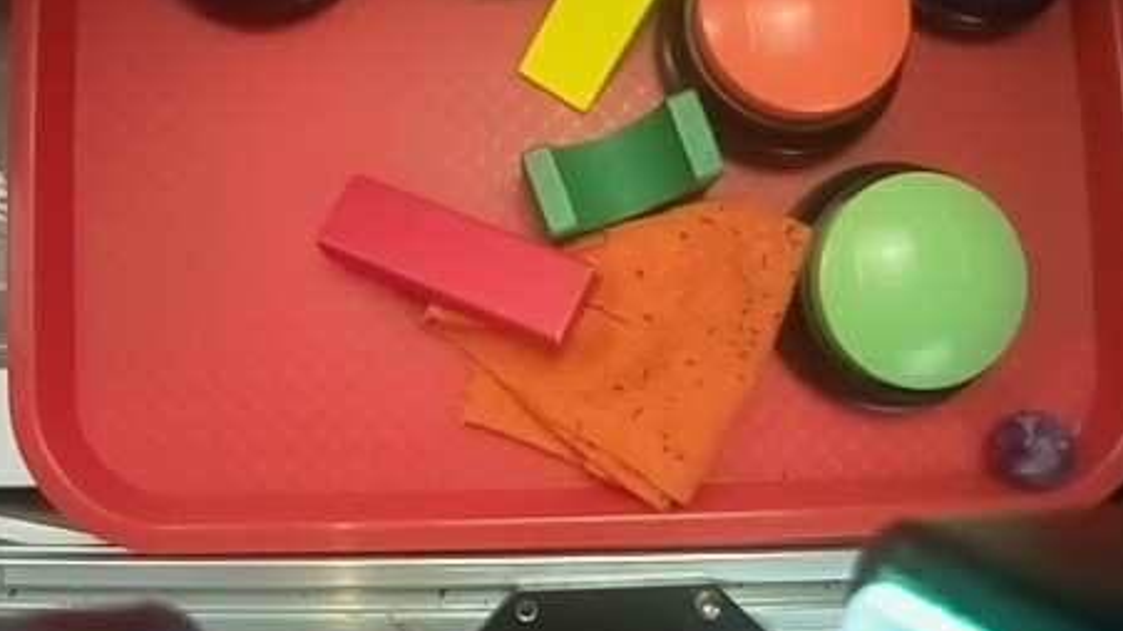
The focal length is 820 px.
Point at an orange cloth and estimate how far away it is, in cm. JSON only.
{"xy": [647, 363], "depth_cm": 27.0}
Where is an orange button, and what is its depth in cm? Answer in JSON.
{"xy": [796, 16], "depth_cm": 25.6}
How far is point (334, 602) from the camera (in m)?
0.28
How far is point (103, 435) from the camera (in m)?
0.29
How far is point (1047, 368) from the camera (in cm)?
28.9
